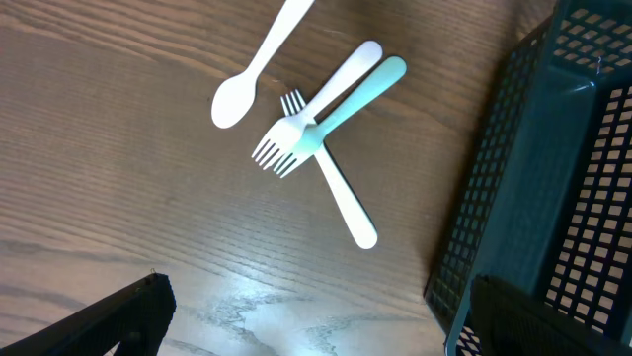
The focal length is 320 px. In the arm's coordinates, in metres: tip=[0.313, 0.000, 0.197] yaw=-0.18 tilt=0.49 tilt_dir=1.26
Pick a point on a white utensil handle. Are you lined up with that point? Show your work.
White utensil handle: at (356, 218)
Where the gripper would land: (301, 220)
Error right in the picture ≈ 0.052 m
Error up in the picture ≈ 0.002 m
Picture right, in the arm's axes = (cos(yaw), sin(yaw)) = (cos(-0.18), sin(-0.18)) = (0.984, -0.179)
Picture up, in the arm's axes = (-sin(yaw), cos(yaw)) = (0.179, 0.984)
Move = error right · picture right + error up · picture up = 0.052 · (0.984, -0.179) + 0.002 · (0.179, 0.984) = (0.052, -0.007) m
Target = tip + move = (0.313, 0.000) + (0.052, -0.007) = (0.365, -0.007) m
Length of the move = √(0.052² + (-0.007)²) = 0.052 m
Lined up (within 0.02 m)? 0.052 ≥ 0.02, so no
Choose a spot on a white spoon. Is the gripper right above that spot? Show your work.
White spoon: at (233, 99)
Where the gripper would land: (301, 220)
Error right in the picture ≈ -0.064 m
Error up in the picture ≈ 0.111 m
Picture right, in the arm's axes = (cos(yaw), sin(yaw)) = (cos(-0.18), sin(-0.18)) = (0.984, -0.179)
Picture up, in the arm's axes = (-sin(yaw), cos(yaw)) = (0.179, 0.984)
Move = error right · picture right + error up · picture up = -0.064 · (0.984, -0.179) + 0.111 · (0.179, 0.984) = (-0.043, 0.121) m
Target = tip + move = (0.313, 0.000) + (-0.043, 0.121) = (0.270, 0.121) m
Length of the move = √((-0.043)² + 0.121²) = 0.128 m
Lined up (within 0.02 m)? 0.128 ≥ 0.02, so no
